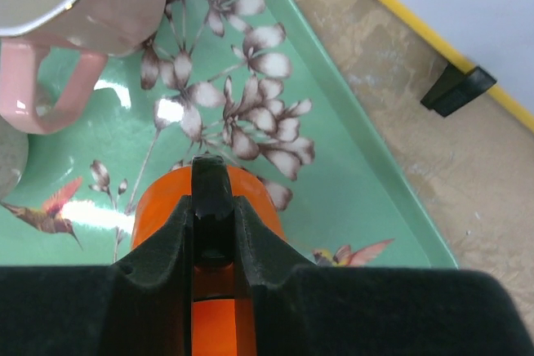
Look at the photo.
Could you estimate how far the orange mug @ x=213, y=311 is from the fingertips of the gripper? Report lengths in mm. ~46 mm
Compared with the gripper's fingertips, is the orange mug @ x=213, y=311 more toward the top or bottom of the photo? bottom
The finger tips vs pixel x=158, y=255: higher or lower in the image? higher
